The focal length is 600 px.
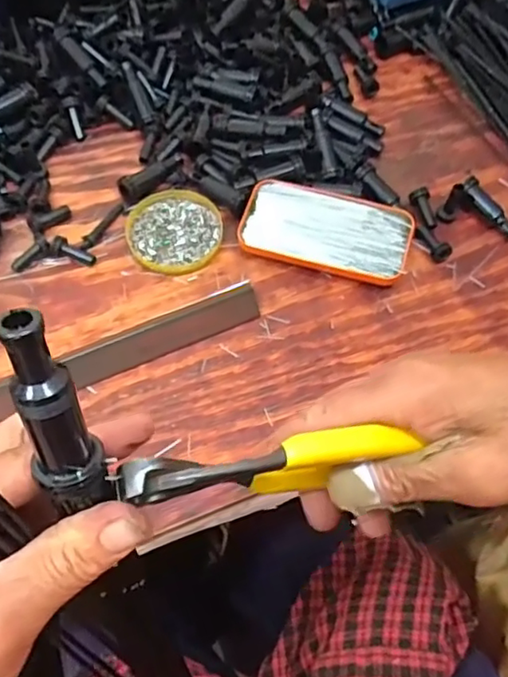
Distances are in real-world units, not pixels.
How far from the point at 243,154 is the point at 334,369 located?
22.8 cm

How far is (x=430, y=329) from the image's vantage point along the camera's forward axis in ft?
1.66

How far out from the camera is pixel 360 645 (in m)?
0.48

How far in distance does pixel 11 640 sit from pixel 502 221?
0.51 meters

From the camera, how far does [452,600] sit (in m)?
0.52

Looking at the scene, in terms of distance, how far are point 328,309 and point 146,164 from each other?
23.0 cm

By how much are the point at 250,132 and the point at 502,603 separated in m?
0.63

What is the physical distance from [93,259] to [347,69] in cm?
33.8

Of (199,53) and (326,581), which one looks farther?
(199,53)

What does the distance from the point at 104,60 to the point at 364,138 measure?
26.5cm

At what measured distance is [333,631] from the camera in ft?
1.67

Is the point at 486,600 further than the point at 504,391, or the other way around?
the point at 486,600

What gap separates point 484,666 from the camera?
526mm

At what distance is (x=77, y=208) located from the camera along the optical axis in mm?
563

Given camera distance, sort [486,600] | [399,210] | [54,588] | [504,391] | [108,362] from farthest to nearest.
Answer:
[486,600] > [399,210] > [108,362] > [504,391] > [54,588]

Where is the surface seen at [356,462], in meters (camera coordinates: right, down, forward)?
(0.043, 0.052, 0.249)

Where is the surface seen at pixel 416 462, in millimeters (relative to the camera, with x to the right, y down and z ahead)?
(65, 49, 238)

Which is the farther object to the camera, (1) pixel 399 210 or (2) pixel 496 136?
(2) pixel 496 136

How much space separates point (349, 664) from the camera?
1.547 feet

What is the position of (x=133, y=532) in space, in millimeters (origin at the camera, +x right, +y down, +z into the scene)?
(-42, 67, 204)

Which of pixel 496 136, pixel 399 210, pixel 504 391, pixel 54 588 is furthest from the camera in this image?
pixel 496 136

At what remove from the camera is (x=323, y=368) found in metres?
0.49

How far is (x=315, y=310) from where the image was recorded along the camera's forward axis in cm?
51.6
